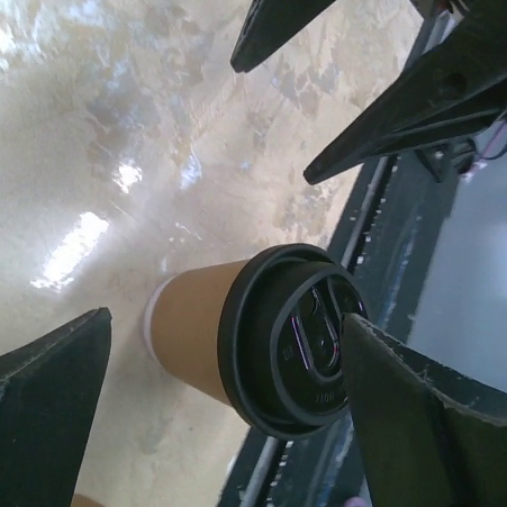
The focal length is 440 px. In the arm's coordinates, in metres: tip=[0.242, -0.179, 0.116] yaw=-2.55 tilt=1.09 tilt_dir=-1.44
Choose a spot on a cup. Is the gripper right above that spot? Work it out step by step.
Cup: pixel (246, 331)
Spot straight below the gripper: (93, 308)
Offset right in the picture ≈ 0.026 m
Offset up in the picture ≈ -0.006 m
Picture right, in the arm's axes = (cos(yaw), sin(yaw)) = (cos(-2.55), sin(-2.55)) = (-0.830, -0.558)
Picture up, in the arm's axes = (-sin(yaw), cos(yaw)) = (0.558, -0.830)
Move = offset right × picture right + offset up × picture up = 0.026 × (-0.830, -0.558) + (-0.006) × (0.558, -0.830) = (-0.025, -0.010) m
Goal = tip + move = (0.242, -0.179) + (-0.025, -0.010) = (0.217, -0.189) m
Distance to move = √((-0.025)² + (-0.010)²) = 0.027 m
Lined up (within 0.02 m)? 0.027 ≥ 0.02, so no
